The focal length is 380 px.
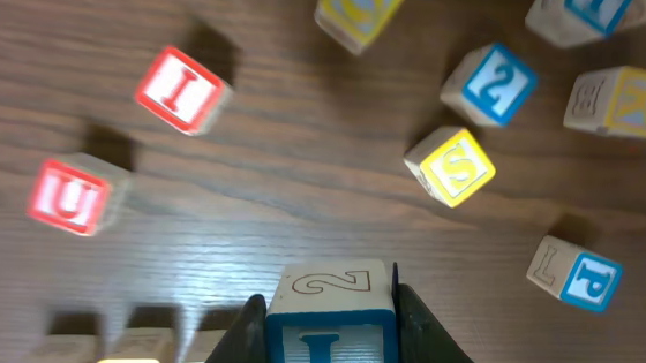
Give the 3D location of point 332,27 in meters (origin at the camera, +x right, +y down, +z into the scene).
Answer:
(0.005, -0.074, 0.180)

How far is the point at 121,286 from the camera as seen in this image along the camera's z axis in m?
0.216

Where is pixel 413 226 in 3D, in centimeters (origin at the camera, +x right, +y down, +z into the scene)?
(5.4, 2.7, 22.5)

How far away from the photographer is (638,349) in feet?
0.830

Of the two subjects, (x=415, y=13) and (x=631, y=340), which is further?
(x=631, y=340)

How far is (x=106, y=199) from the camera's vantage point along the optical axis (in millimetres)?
181

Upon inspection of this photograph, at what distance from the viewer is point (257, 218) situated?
216mm

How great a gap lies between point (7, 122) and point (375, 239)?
21.1 centimetres

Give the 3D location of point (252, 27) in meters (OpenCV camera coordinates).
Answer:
(-0.038, -0.082, 0.199)

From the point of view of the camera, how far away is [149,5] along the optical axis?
19.3 centimetres

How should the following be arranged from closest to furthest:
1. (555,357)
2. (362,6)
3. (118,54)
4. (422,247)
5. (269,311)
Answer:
1. (269,311)
2. (362,6)
3. (118,54)
4. (422,247)
5. (555,357)

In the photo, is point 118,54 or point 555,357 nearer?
point 118,54

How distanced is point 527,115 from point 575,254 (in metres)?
0.082

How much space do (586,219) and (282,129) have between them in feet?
0.646

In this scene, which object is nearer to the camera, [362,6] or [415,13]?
[362,6]

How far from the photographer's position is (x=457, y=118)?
0.708ft

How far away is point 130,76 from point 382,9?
134mm

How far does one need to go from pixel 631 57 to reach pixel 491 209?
0.390 ft

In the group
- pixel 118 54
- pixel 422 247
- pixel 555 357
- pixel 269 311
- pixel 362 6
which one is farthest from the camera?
pixel 555 357

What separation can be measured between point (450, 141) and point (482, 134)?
44 mm

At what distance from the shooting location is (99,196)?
0.581ft

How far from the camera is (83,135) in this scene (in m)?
0.200

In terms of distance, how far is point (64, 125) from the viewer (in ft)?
0.651
